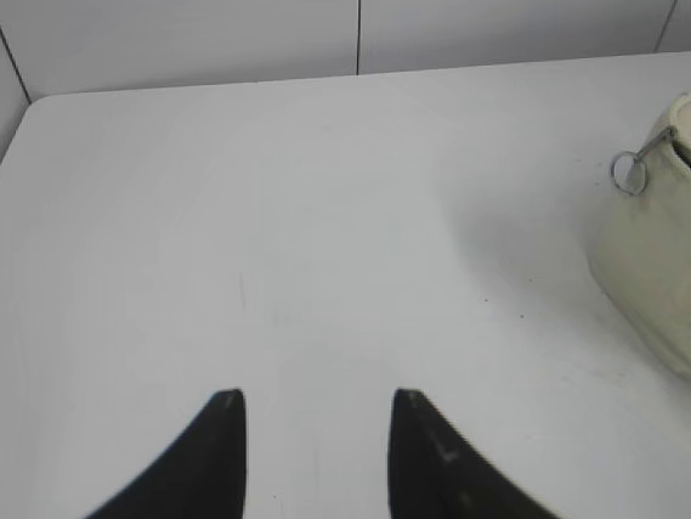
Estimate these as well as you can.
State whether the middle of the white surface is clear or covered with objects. The middle of the white surface is clear of objects.
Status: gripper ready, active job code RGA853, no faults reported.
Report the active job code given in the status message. RGA853
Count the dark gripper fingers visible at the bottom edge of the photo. Two
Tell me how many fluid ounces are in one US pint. 16 fluid ounces
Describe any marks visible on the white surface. The white surface has a few small dark specks and faint marks.
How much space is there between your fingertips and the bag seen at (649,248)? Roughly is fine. ~14 inches
